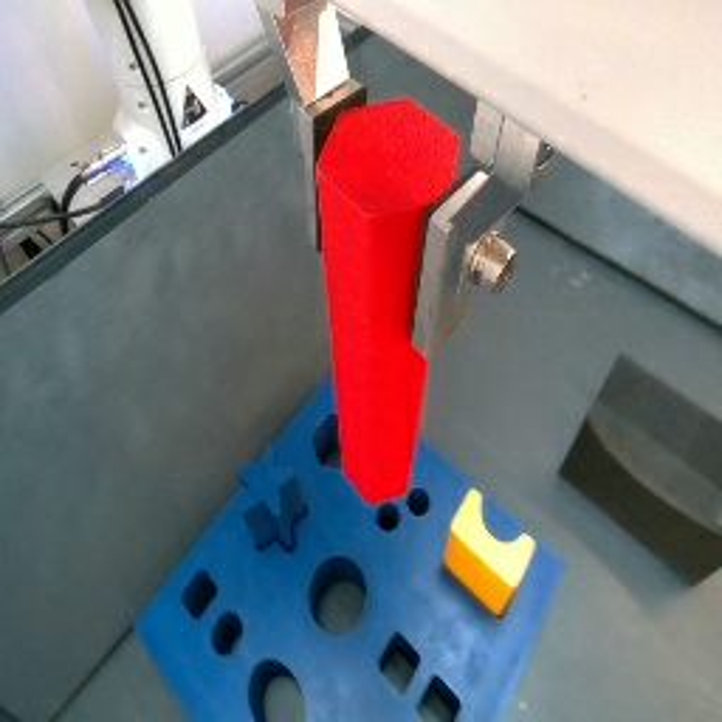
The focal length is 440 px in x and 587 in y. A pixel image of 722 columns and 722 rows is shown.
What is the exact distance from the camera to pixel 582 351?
0.472m

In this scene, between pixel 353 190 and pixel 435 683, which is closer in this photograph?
pixel 353 190

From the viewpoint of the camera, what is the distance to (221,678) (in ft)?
0.997

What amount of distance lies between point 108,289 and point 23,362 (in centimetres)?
7.2

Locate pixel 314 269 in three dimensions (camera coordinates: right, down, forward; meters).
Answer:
(-0.039, -0.072, 0.450)

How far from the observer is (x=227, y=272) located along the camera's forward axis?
1.330 feet

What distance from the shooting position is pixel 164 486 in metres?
0.379

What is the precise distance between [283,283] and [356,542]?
0.657 ft

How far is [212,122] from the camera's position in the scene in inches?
22.13

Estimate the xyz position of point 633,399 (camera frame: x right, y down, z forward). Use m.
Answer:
(0.268, 0.025, 0.418)

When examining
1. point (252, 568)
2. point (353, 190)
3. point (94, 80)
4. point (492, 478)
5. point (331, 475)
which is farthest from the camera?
point (94, 80)

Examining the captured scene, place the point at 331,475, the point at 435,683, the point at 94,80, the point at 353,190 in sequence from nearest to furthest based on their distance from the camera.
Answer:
1. the point at 353,190
2. the point at 435,683
3. the point at 331,475
4. the point at 94,80

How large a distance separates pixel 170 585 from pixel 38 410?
0.141 meters

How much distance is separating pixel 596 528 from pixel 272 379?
0.310 m

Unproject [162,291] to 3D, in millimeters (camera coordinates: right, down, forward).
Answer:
(-163, -46, 377)

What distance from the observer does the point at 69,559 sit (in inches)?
13.48

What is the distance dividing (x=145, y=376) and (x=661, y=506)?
16.60 inches

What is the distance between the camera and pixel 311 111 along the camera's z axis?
0.130 m

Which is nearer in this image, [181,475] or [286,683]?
[286,683]

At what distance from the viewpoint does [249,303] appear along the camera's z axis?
41.6 cm

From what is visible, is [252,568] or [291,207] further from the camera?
[291,207]

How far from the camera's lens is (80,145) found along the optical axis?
80.2cm

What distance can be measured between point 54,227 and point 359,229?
2.720 ft
